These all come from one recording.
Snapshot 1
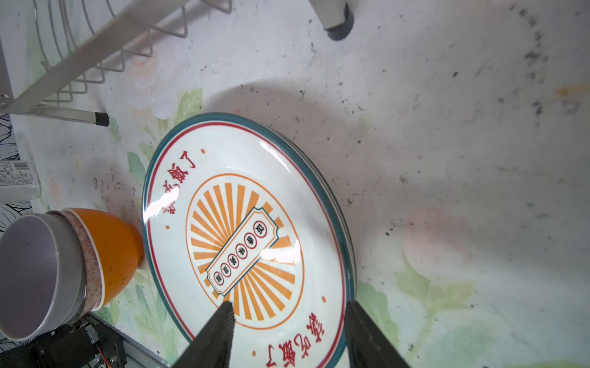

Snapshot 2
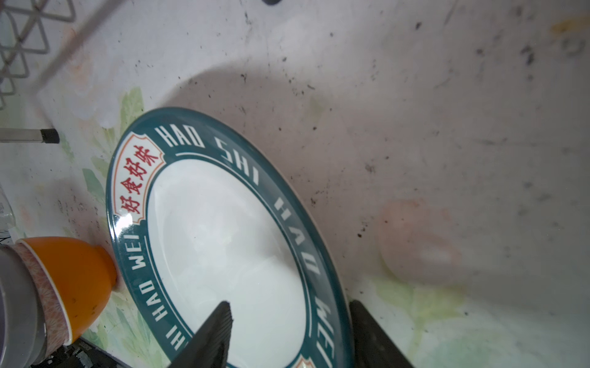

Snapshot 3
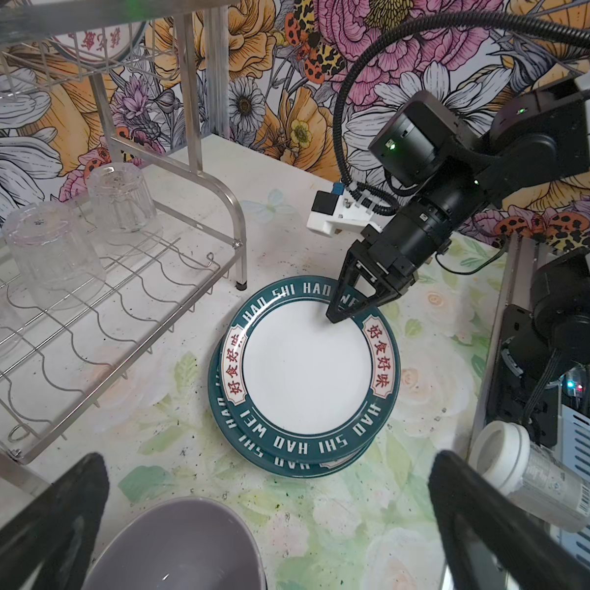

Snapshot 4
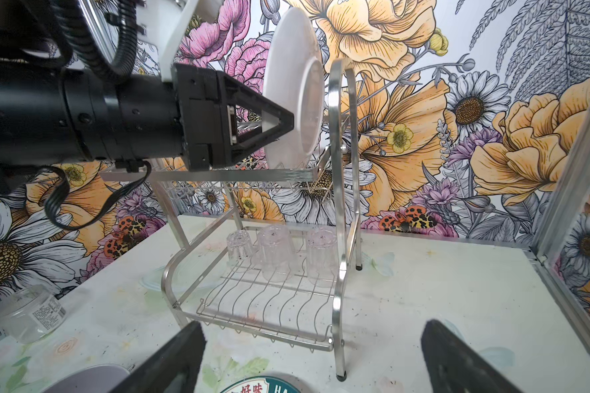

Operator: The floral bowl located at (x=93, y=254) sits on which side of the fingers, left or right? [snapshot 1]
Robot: Left.
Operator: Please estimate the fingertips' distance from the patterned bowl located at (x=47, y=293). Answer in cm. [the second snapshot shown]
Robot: ~24.1 cm.
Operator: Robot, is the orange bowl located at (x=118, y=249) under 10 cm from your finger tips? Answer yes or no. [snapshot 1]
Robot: No.
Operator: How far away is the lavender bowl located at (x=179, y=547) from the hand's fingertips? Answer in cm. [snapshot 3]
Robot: ~22.5 cm.
